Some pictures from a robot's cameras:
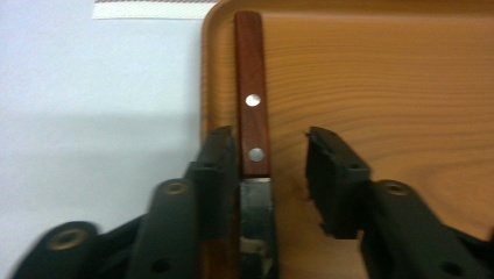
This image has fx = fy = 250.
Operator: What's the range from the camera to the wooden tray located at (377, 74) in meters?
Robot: 0.145 meters
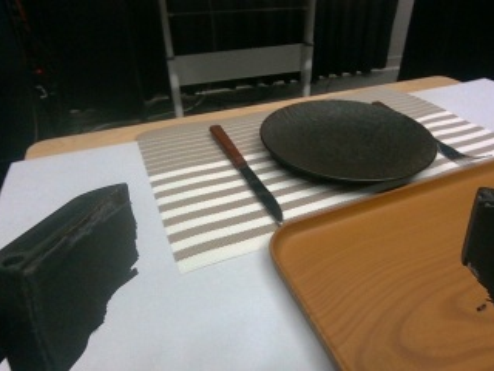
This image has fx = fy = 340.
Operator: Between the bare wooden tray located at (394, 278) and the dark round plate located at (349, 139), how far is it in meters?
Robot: 0.216 meters
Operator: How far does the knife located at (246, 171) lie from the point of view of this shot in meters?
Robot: 0.370 meters
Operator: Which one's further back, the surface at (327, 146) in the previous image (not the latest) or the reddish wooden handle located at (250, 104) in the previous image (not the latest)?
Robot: The reddish wooden handle located at (250, 104) in the previous image (not the latest)
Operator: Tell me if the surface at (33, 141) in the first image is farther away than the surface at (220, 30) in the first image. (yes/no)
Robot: No
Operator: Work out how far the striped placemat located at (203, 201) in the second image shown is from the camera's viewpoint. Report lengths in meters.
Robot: 0.338 meters
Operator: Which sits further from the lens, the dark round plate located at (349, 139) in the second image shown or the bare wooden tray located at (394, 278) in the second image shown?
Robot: The dark round plate
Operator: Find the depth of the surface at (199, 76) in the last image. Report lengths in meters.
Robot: 1.795 meters
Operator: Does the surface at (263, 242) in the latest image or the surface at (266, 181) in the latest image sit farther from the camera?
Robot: The surface at (266, 181) in the latest image
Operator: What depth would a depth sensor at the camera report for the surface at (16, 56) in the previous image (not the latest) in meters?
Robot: 0.137 meters
